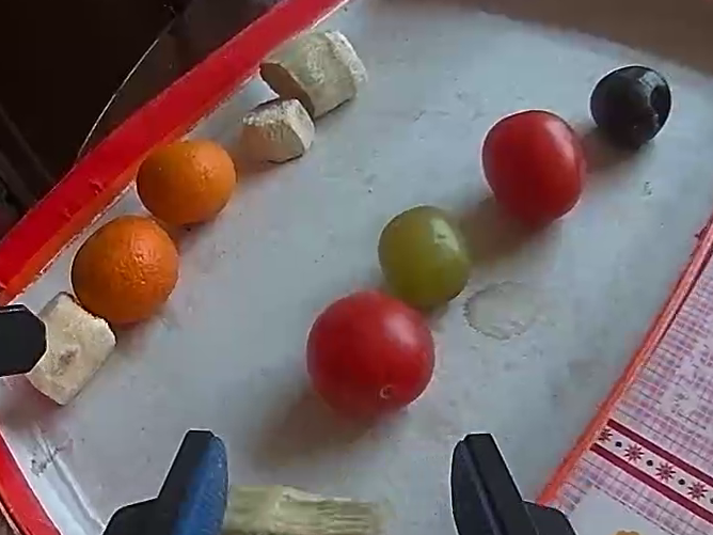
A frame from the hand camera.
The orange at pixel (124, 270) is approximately 4 cm in width.
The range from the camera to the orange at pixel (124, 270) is 20 cm.
